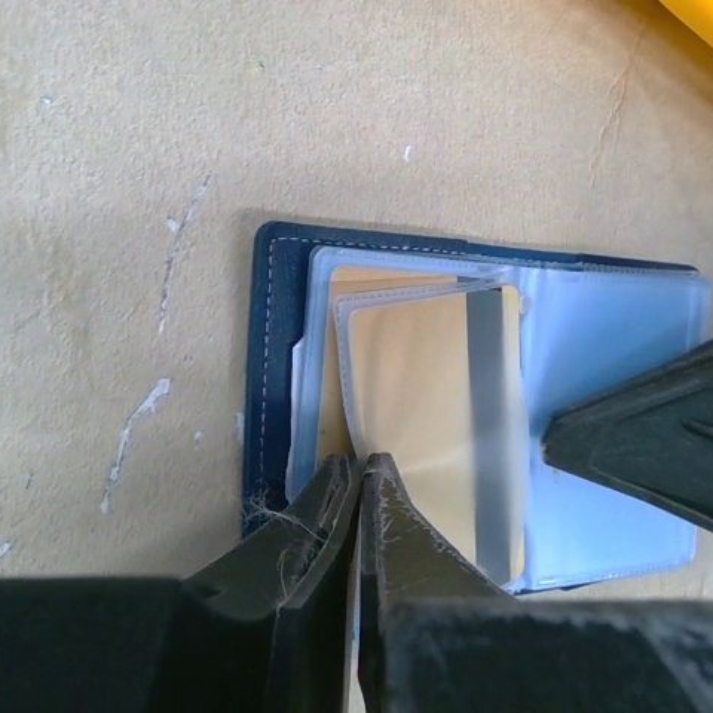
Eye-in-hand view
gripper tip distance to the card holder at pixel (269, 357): 0.034 m
